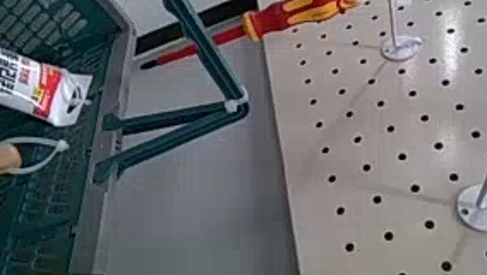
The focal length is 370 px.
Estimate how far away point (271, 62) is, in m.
0.409
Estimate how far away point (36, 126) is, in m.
0.316
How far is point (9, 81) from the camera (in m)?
0.284
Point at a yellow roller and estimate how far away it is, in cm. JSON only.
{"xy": [6, 158], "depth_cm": 25.3}
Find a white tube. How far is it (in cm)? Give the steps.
Location: (28, 78)
Edges: (19, 111), (35, 62)
Span in the image = sqrt((35 - 19)**2 + (111 - 62)**2) = 52 px
Real span ~ 4.2 cm
Distance = focal length * real span / span in the image = 370 * 4.2 / 52 = 29.9 cm
